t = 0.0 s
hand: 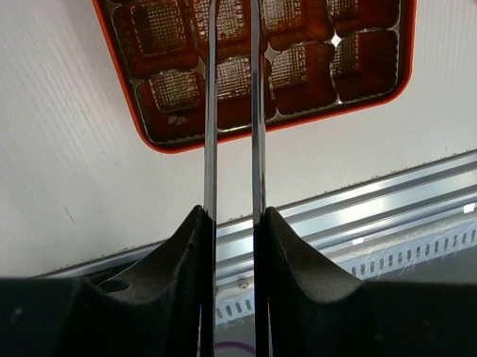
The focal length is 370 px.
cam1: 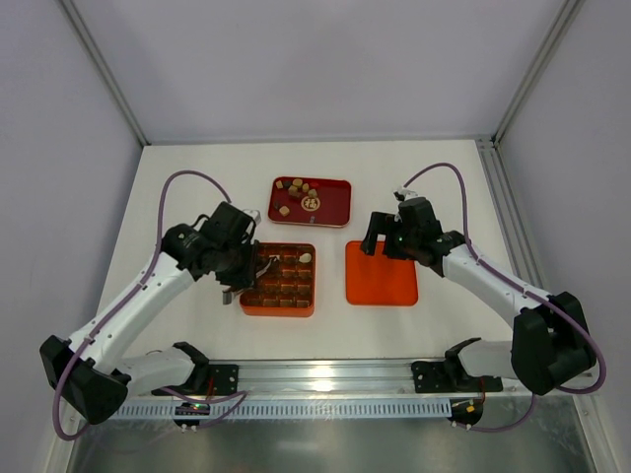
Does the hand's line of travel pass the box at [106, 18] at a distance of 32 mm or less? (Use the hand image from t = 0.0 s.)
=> No
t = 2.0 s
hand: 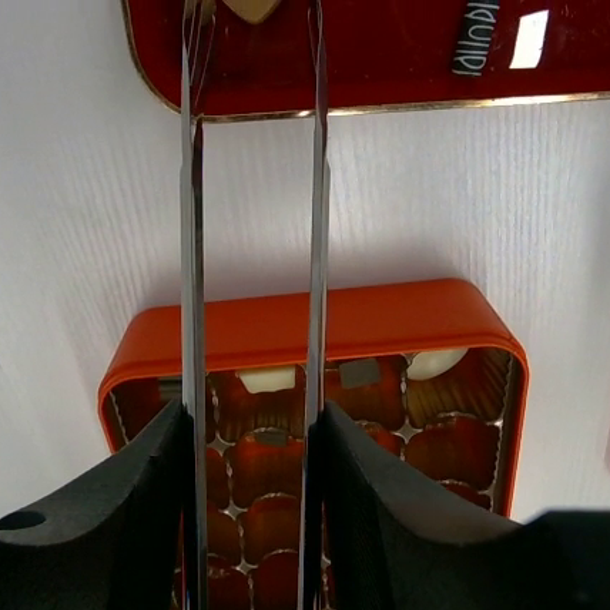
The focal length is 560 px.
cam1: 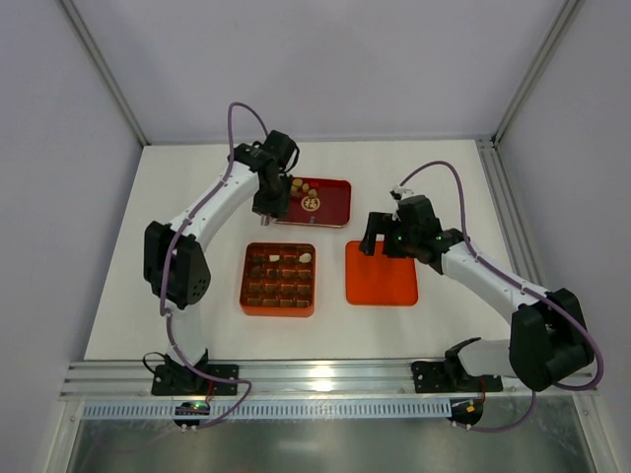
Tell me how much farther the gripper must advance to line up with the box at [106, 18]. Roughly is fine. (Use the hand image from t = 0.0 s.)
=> 109 mm from the fingertips.
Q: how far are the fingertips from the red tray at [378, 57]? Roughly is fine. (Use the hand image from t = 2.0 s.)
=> 156 mm in a straight line.
